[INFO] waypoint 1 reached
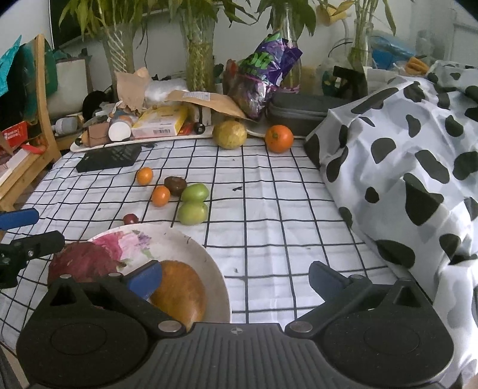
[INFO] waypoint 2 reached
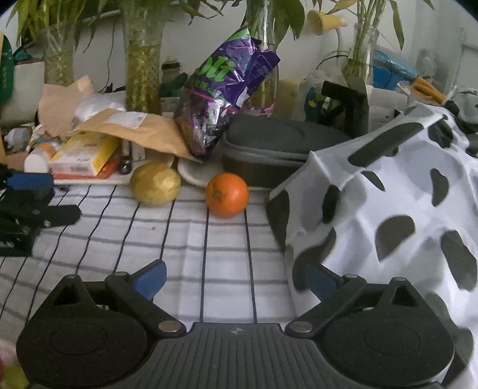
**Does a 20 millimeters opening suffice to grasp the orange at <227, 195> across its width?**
no

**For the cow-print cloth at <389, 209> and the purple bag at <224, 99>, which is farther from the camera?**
the purple bag

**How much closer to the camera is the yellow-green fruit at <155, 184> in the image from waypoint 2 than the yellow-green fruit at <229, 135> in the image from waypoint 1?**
138 millimeters

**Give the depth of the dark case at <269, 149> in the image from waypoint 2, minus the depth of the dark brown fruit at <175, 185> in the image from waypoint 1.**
-55 millimeters

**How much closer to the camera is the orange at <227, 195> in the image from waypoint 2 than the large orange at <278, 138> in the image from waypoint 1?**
130 millimeters

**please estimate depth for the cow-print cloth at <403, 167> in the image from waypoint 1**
about 252 millimeters

